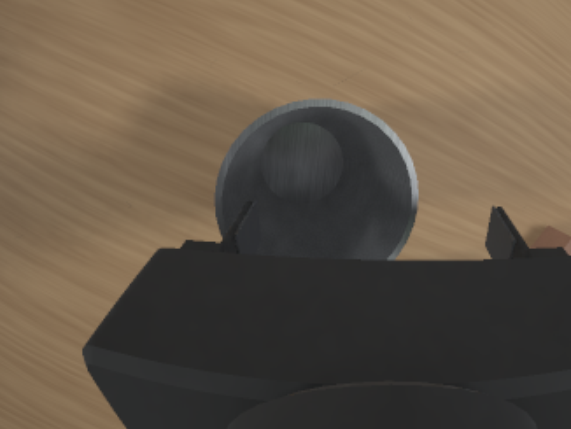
Tell me the distance from the viewpoint to the cup at 321,182. Tell me briefly.
Answer:
The camera is separated from the cup at 321,182 by 25.1 centimeters.
The point at 70,21 closer than the point at 414,175?
Answer:
no
Compute the depth of the point at 109,240 in camera coordinates. Tell me briefly.
Answer:
Along the camera's viewing axis, the point at 109,240 is 26.4 centimeters out.
How far off is the point at 356,27 from whoever took this picture? Tell me briefly.
Answer:
The point at 356,27 appears at a camera distance of 22.5 centimeters.
What's the camera's distance to the point at 163,56? Tell me briefly.
Answer:
Relative to the camera, the point at 163,56 sits at a depth of 22.8 centimeters.
distance camera the point at 370,16
Tell me briefly.
Answer:
The camera is separated from the point at 370,16 by 22.2 centimeters.
Let me know the depth of the point at 440,102. Tell me briefly.
Answer:
The distance from the camera to the point at 440,102 is 24.0 centimeters.
Give the 3D distance separating the point at 70,21 and the cup at 321,182. Tell me briefly.
Answer:
The estimated distance from the cup at 321,182 to the point at 70,21 is 21.0 centimeters.
